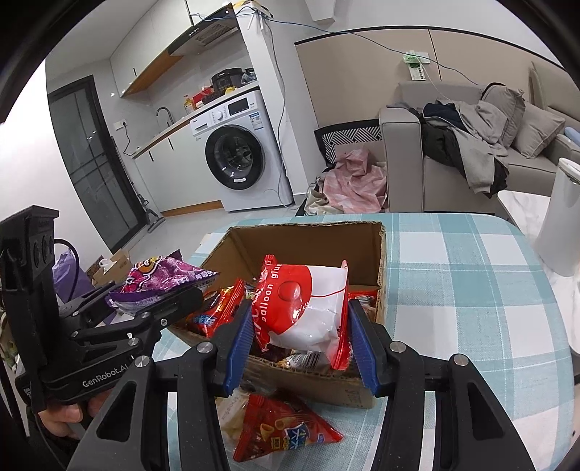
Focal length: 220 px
Let me know the depth of pixel (168, 181). Tell me briefly.
The depth is 2.01 meters.

Checking: how far is pixel (329, 422) from my camera right now? Tell me briefly.
The camera is 0.17 meters from pixel (329, 422).

What's the distance to pixel (199, 128) from the camera position? Tell me briefly.
Estimated at 1.35 meters.

Can you tell how far pixel (327, 138) is from the camera? Tell me briefly.
Roughly 1.70 meters.

What's the camera depth reading for pixel (482, 196)? Tell me briefly.
It's roughly 0.82 meters from the lens.

